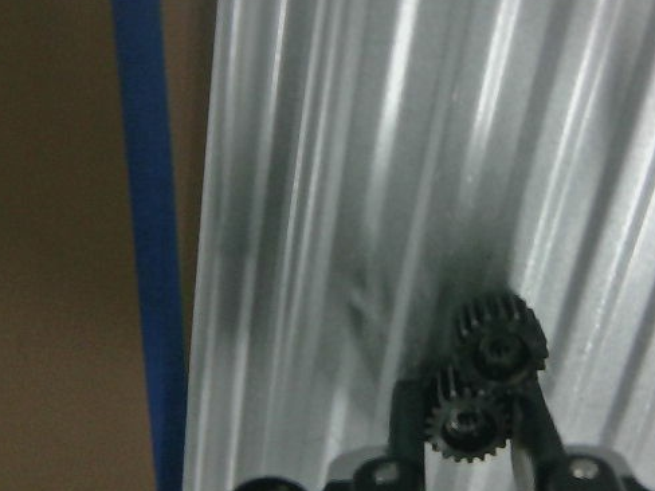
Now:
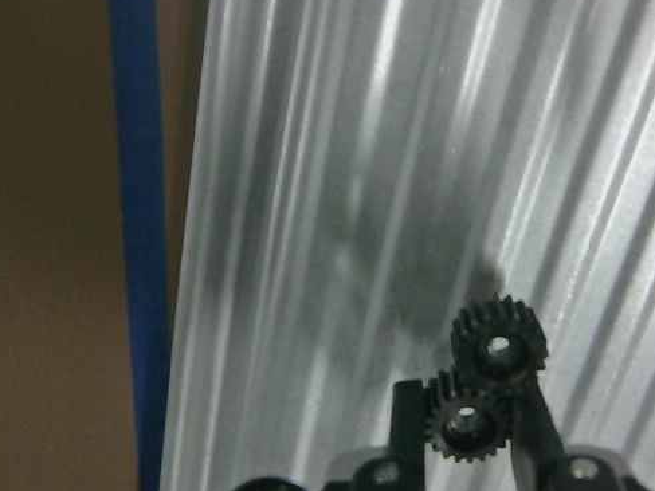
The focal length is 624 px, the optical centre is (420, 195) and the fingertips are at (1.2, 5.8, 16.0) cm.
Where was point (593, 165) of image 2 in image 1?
[617, 189]
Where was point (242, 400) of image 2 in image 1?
[261, 442]
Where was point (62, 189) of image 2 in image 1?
[73, 233]
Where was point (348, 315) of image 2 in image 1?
[367, 351]
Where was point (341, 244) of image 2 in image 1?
[358, 279]
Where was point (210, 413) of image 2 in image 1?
[229, 457]
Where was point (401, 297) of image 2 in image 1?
[422, 330]
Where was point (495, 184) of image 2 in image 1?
[515, 212]
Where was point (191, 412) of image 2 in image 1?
[209, 457]
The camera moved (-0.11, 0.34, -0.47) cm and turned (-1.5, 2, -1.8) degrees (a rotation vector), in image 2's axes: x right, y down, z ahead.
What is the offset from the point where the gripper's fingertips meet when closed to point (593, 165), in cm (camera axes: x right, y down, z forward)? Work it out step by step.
In image 1: (617, 189)
Lens distortion: small
With the camera's turn undone = (617, 189) rotated by (1.5, -2, 1.8) degrees = (594, 179)
Shift in y = 179 − 165 = 14 px
Pixels from centre = 179 − 195 = -16 px
Depth = (focal length × move down − pixels from centre × move ahead) ÷ shift = (624 × 0.34 − (-16) × (-0.47)) ÷ 14 = (212.16 − 7.52) ÷ 14 = 204.64 ÷ 14 = 14.6 cm
Right of the camera = (x − centre x) × depth ÷ focal length = (593 − 420) × 14.6 ÷ 624 = 4.0 cm
Down from the camera = (y − centre y) × depth ÷ focal length = (165 − 195) × 14.6 ÷ 624 = -0.7 cm
Offset = (right, down, depth) − fingertips = (4.0, -0.7, 14.6) − (1.2, 5.8, 16.0) = (2.8, -6.5, -1.4) cm
Is that point where the fingertips would close? no
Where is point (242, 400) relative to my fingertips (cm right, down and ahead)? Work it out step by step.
In image 1: (261, 442)
Lens distortion: small
With the camera's turn undone = (261, 442) rotated by (1.5, -2, 1.8) degrees = (232, 420)
Shift in y = 420 − 400 = 20 px
Pixels from centre = 420 − 195 = 225 px
Depth = (focal length × move down − pixels from centre × move ahead) ÷ shift = (624 × 0.34 − 225 × (-0.47)) ÷ 20 = (212.16 − (-105.75)) ÷ 20 = 317.91 ÷ 20 = 15.9 cm
Right of the camera = (x − centre x) × depth ÷ focal length = (242 − 420) × 15.9 ÷ 624 = -4.5 cm
Down from the camera = (y − centre y) × depth ÷ focal length = (400 − 195) × 15.9 ÷ 624 = 5.2 cm
Offset = (right, down, depth) − fingertips = (-4.5, 5.2, 15.9) − (1.2, 5.8, 16.0) = (-5.7, -0.6, -0.1) cm
Is that point where the fingertips would close? no
